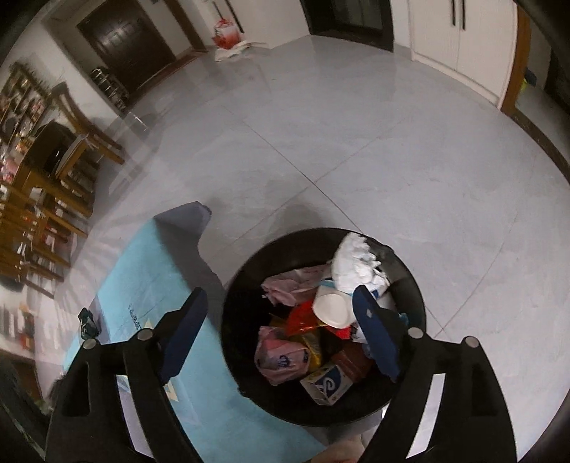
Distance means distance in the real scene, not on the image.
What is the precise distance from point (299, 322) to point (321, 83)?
1.135 m

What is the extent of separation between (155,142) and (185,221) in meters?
1.117

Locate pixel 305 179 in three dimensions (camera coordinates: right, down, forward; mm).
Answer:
(73, -176, 703)

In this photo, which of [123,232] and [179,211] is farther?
[123,232]

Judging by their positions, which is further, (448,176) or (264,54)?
(264,54)

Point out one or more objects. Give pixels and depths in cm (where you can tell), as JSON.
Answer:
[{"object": "light blue cloth", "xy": [153, 285], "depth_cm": 31.8}, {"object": "round black bin", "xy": [233, 320], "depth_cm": 24.1}, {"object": "carton", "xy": [326, 384], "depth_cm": 21.7}, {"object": "paper cup", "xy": [333, 306], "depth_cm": 23.1}, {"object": "pink bag", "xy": [281, 352], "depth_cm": 23.1}, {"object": "red bag", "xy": [226, 34]}]

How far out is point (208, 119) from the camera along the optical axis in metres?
1.077

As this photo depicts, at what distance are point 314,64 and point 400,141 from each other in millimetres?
853

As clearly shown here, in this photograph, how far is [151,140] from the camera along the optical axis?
124.7 centimetres

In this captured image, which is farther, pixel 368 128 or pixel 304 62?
pixel 304 62

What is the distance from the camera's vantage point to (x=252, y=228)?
0.685 meters

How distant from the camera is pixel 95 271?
2.928 feet

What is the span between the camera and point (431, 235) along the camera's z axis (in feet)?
1.674

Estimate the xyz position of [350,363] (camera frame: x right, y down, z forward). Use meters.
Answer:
(0.087, 0.168, 0.237)

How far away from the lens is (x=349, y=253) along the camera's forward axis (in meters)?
0.223

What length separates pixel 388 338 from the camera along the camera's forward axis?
0.237 feet

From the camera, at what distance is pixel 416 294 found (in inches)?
7.24

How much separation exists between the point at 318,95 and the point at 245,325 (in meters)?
1.023
